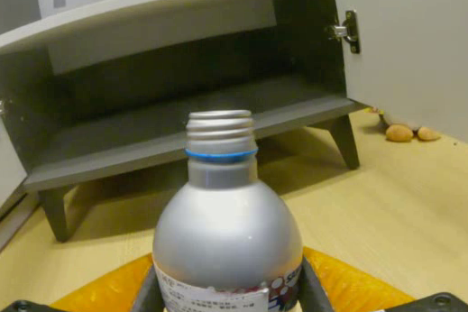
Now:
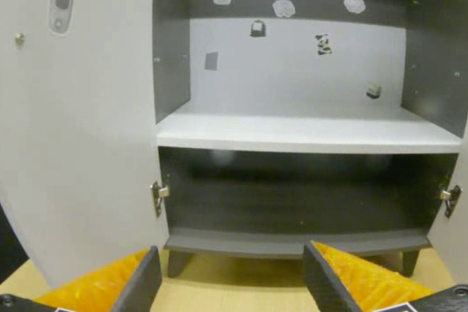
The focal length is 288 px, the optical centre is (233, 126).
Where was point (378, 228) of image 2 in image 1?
[283, 104]
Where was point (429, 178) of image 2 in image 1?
[317, 30]
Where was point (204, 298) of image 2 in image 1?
[103, 252]
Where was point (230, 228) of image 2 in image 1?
[97, 147]
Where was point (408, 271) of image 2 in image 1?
[352, 157]
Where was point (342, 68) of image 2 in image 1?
out of view
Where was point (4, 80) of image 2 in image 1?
out of view
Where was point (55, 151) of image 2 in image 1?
out of view
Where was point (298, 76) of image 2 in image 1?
out of view
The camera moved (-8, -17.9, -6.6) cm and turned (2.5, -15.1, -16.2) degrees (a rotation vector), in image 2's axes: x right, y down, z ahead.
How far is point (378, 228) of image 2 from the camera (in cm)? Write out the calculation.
Same point in image 1: (283, 104)
Lens distortion: too large to triangulate
Estimated depth ≈ 41.2 cm
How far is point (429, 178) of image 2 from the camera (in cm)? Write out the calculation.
Same point in image 1: (317, 30)
Lens distortion: too large to triangulate
Estimated depth ≈ 40.3 cm
